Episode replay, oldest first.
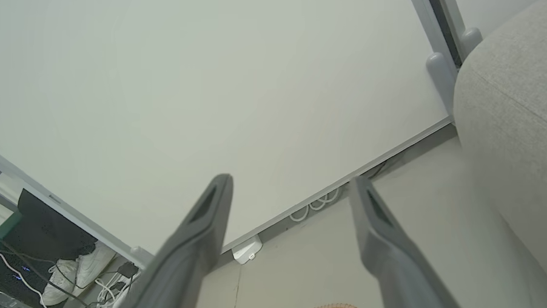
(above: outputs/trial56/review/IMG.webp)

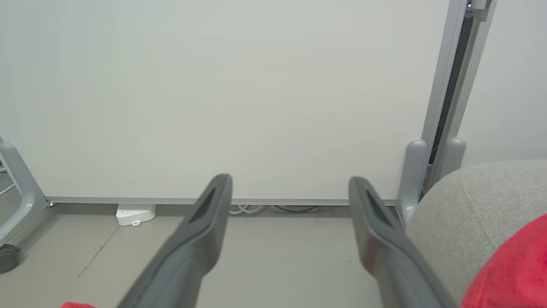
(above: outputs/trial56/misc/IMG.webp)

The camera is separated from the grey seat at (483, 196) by 302mm.
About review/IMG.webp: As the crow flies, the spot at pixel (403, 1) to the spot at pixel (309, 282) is 645mm.
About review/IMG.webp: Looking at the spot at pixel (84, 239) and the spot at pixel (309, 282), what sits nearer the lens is the spot at pixel (309, 282).
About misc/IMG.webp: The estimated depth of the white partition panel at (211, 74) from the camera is 587mm.
